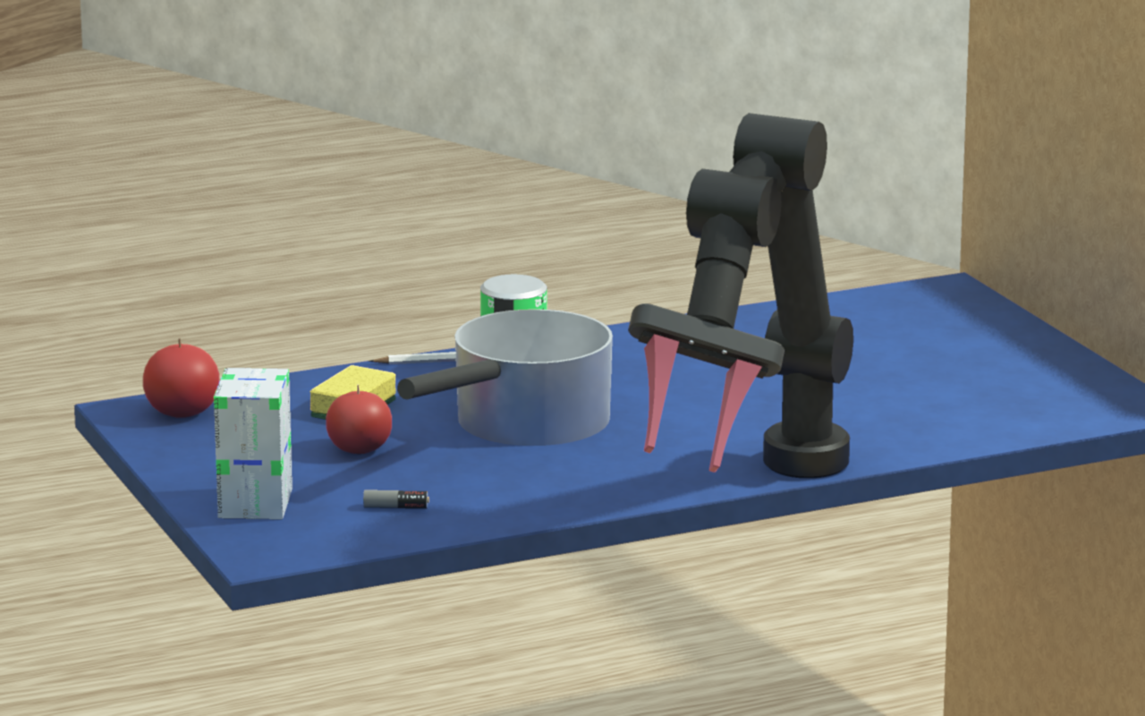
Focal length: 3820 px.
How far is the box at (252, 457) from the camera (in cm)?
389.7
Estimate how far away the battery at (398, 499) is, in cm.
393.9
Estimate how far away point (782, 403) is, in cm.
401.4
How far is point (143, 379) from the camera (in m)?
4.14
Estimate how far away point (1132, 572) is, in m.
4.34
